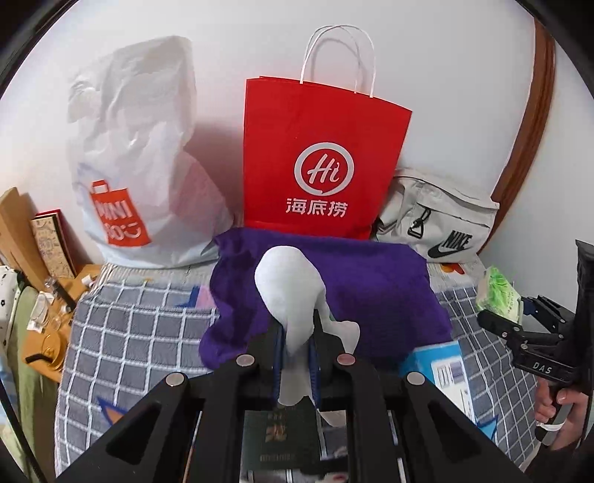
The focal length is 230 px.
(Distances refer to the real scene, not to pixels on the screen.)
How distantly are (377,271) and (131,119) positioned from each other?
42.2cm

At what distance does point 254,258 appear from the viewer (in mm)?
365

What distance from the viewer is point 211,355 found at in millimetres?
221

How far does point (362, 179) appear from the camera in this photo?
0.315m

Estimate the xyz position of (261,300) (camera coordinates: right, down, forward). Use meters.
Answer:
(-0.045, 0.059, 0.320)

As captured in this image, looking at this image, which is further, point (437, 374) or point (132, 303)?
point (132, 303)

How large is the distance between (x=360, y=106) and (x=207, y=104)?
249mm

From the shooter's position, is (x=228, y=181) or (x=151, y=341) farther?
(x=228, y=181)

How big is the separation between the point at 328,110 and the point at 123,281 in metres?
0.392

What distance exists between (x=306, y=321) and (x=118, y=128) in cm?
24.5

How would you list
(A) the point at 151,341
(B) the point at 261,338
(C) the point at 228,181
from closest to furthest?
(B) the point at 261,338, (A) the point at 151,341, (C) the point at 228,181

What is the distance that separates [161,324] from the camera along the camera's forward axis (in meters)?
0.269

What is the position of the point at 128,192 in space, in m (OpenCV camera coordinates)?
(-0.181, -0.073, 0.195)

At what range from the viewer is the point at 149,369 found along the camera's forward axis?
0.224m

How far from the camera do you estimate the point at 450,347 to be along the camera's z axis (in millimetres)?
238

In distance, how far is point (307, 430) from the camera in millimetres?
164

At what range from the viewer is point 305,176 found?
30.7cm
